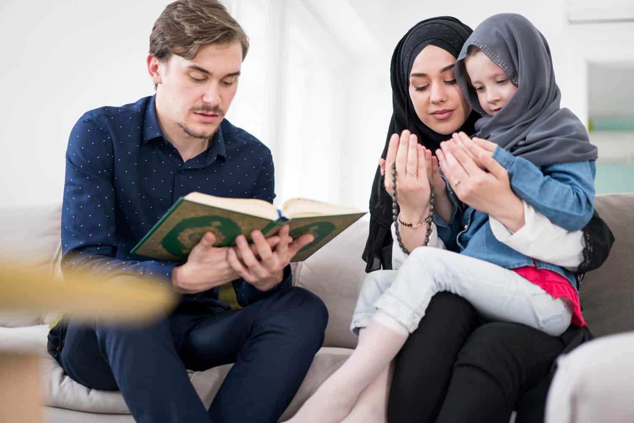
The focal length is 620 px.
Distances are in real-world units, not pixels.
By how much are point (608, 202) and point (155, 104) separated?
4.24ft

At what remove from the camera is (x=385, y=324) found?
1.21m

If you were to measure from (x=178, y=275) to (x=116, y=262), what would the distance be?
14cm

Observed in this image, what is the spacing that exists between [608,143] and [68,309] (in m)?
4.99

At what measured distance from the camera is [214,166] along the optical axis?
164cm

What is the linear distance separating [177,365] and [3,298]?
2.61ft

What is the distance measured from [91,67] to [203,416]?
202 cm

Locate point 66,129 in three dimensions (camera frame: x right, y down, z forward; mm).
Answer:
(-1068, -348, 2645)

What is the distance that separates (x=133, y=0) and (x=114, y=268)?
197cm

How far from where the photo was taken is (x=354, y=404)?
121cm

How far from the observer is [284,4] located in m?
3.80

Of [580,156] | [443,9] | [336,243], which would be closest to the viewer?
[580,156]

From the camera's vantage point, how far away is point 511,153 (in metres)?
1.43

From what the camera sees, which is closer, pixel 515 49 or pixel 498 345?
pixel 498 345

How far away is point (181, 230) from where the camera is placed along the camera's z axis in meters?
1.19

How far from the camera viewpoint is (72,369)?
1.41 metres

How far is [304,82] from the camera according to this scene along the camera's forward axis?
455 cm

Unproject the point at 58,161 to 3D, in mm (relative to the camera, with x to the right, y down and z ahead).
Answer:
(-1094, -210, 2627)

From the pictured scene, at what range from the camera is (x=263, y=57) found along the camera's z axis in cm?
356

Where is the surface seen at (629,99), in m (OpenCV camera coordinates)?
(2.37, -0.85, 4.71)

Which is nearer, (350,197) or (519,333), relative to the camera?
(519,333)

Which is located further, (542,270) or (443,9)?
(443,9)

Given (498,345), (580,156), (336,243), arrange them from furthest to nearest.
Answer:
(336,243) > (580,156) > (498,345)
